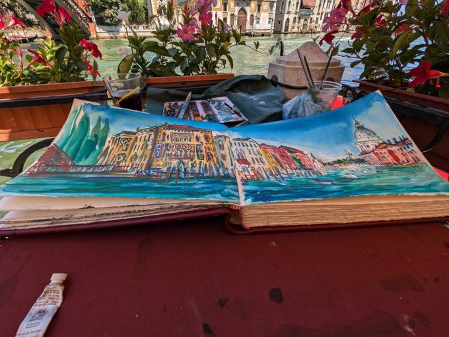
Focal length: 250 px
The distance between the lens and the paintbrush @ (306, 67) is 61.1 centimeters.
